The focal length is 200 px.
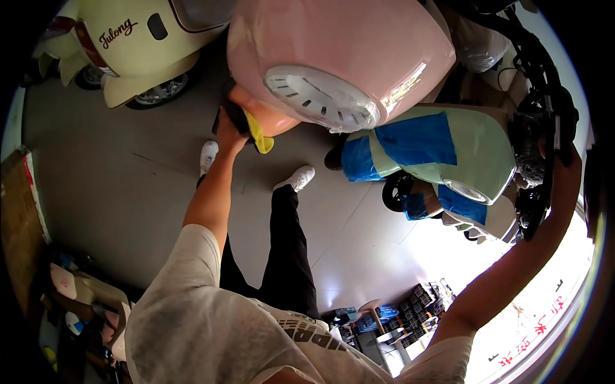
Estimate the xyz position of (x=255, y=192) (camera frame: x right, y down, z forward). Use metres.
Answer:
(-0.289, -0.012, 1.280)

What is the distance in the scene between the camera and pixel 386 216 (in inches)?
63.71

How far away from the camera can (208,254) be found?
0.280 meters

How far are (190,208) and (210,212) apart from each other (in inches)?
1.65

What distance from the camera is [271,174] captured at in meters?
1.233

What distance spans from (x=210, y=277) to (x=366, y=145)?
0.682 meters

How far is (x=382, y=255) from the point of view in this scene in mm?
2024

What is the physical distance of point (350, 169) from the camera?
0.792m

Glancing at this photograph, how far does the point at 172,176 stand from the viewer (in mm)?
1135

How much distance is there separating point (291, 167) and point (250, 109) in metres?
0.619

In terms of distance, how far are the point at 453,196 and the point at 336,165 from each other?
1.992ft

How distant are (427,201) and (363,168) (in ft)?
2.067

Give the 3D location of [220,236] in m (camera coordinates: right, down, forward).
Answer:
(-0.155, 0.082, 0.359)

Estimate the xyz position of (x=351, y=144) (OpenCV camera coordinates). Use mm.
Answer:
(212, -201, 761)

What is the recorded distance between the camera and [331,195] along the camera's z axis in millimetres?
1344

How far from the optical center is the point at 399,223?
178.0 centimetres

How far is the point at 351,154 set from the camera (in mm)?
771
